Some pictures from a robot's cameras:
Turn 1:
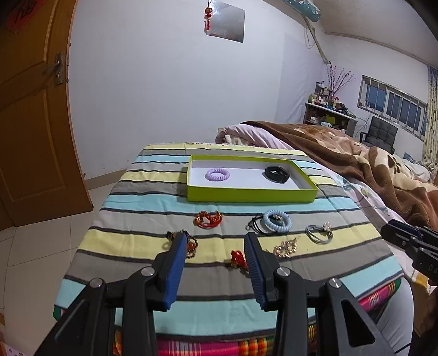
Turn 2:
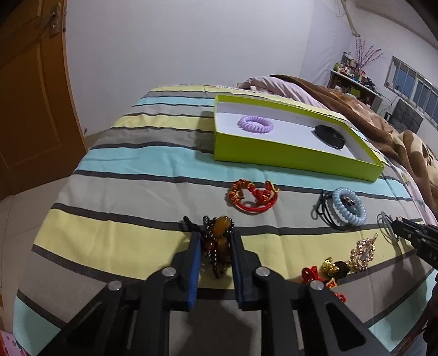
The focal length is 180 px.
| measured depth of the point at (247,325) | 83 millimeters |
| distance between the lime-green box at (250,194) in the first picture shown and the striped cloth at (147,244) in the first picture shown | 201 millimeters |
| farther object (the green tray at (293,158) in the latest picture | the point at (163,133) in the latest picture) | the point at (163,133) in the latest picture |
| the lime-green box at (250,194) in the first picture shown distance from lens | 332 millimeters |
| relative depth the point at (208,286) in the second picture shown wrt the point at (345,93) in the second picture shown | -1640 millimeters |
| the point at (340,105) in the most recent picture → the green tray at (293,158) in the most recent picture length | 673 millimeters |
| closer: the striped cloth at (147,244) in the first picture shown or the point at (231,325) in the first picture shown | the point at (231,325) in the first picture shown |
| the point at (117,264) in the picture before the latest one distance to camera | 191 millimeters |
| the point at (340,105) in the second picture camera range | 600 millimeters |
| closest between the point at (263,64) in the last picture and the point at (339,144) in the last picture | the point at (339,144) in the last picture |
